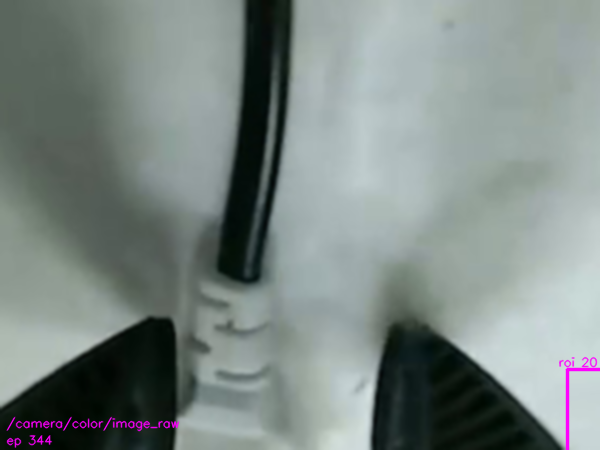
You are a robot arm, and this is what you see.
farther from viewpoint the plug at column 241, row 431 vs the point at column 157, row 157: plug at column 241, row 431
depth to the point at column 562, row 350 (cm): 11.5
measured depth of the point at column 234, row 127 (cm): 9.6
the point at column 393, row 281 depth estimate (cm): 11.1
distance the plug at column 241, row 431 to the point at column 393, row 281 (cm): 3.3
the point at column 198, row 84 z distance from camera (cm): 9.3
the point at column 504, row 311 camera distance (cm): 11.2
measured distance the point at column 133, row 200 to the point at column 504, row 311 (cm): 4.3
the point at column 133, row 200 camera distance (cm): 10.6
